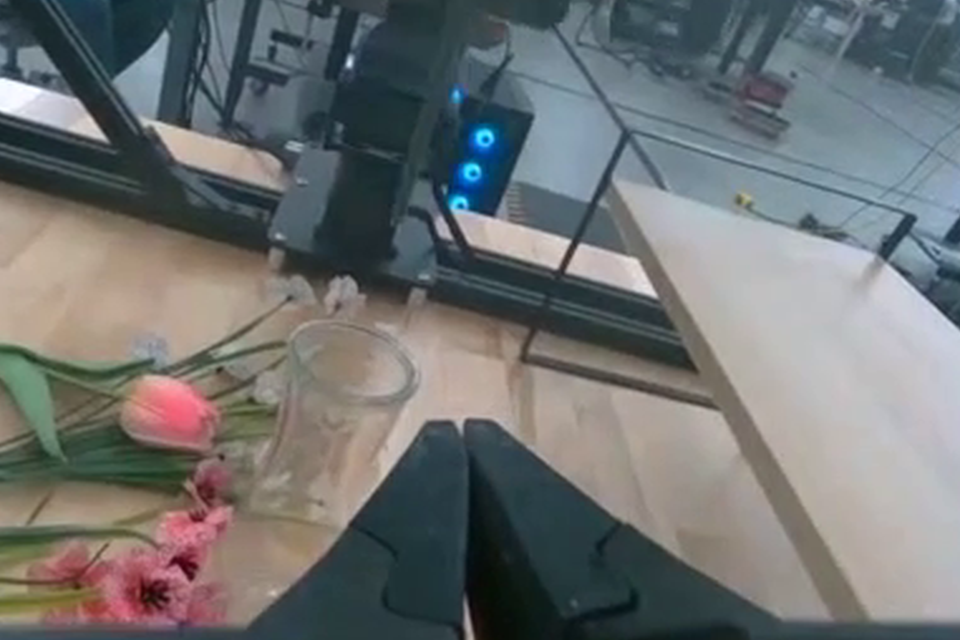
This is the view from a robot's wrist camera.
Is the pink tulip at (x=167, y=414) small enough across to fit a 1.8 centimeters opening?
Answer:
No
